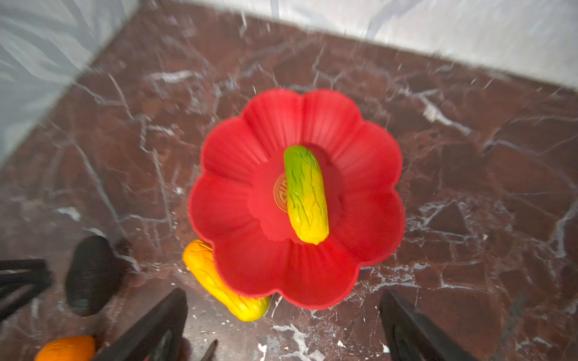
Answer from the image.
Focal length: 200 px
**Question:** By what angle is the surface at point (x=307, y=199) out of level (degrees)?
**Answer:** 3

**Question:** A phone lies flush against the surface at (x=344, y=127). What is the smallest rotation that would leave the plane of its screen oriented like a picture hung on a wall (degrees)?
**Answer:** 41

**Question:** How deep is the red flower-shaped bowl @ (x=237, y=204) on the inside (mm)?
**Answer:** 49

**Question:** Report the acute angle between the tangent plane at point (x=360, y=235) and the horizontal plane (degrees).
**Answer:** 42

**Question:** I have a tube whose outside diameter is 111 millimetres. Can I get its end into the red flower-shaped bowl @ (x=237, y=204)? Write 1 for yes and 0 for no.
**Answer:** 1

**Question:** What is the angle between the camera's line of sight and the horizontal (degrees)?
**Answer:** 70

